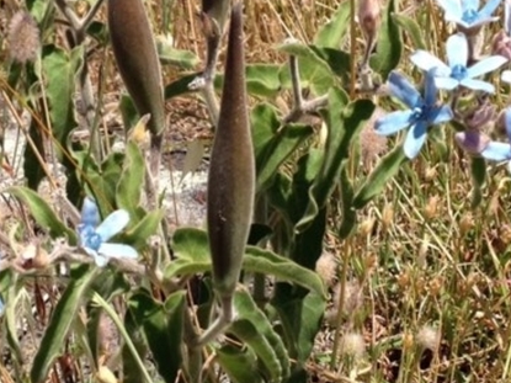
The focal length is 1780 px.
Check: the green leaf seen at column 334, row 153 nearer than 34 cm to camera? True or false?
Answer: False
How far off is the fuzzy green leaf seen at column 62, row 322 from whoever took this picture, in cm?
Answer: Looks like 45.0 cm.
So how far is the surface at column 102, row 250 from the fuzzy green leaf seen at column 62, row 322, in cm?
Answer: 2.1 cm
